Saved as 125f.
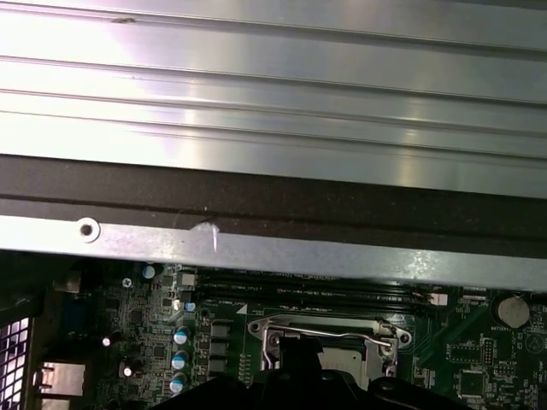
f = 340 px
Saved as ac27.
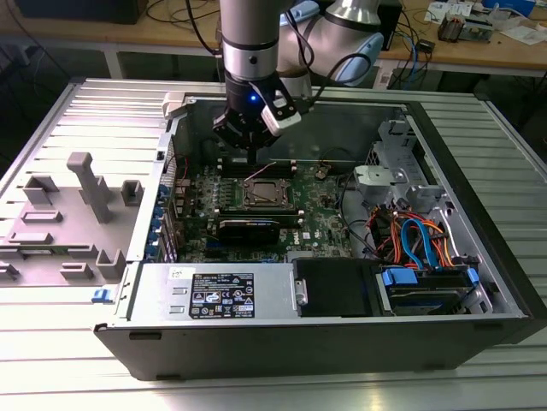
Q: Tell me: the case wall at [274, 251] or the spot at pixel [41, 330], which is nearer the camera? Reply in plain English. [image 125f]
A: Of the case wall at [274, 251] and the spot at pixel [41, 330], the shallower in depth is the case wall at [274, 251].
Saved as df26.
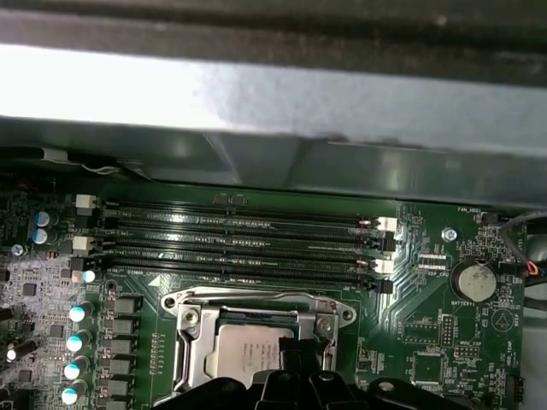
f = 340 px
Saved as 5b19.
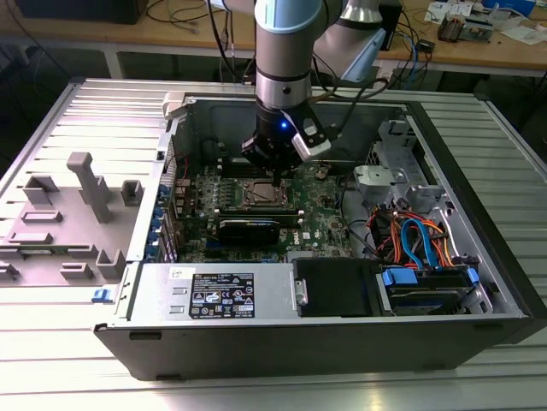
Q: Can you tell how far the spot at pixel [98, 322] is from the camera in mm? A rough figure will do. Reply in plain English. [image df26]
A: The camera is separated from the spot at pixel [98, 322] by 177 mm.
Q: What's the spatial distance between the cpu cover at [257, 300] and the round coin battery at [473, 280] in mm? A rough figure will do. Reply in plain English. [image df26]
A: The straight-line distance between the cpu cover at [257, 300] and the round coin battery at [473, 280] is 113 mm.
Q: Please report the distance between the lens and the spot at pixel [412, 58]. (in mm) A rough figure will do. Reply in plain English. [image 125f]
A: In camera coordinates, the spot at pixel [412, 58] has a depth of 241 mm.
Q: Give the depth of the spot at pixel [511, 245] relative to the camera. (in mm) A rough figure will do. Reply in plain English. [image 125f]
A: The estimated depth of the spot at pixel [511, 245] from the camera is 66 mm.
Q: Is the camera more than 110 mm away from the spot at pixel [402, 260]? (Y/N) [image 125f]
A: N
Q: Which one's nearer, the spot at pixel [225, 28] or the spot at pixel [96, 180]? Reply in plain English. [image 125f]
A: Weighing the spot at pixel [225, 28] against the spot at pixel [96, 180] for camera distance, the nearer is the spot at pixel [96, 180].
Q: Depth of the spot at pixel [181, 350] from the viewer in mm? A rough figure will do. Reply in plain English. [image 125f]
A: From the look of it, the spot at pixel [181, 350] is 209 mm from the camera.
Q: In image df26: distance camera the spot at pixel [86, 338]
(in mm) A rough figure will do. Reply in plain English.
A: Looking through the camera, the spot at pixel [86, 338] is about 174 mm away.
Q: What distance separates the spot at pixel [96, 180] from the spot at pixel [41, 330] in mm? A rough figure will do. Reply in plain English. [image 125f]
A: The distance separating the spot at pixel [96, 180] and the spot at pixel [41, 330] is roughly 163 mm.
